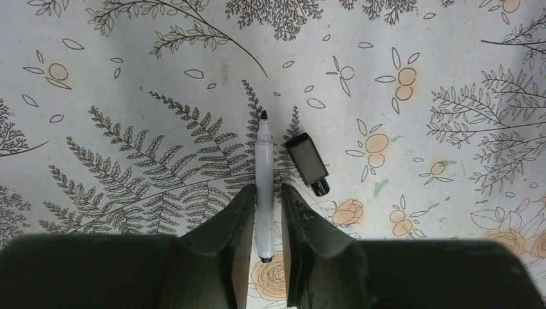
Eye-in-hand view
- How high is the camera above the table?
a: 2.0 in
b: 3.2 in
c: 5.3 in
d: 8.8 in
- c
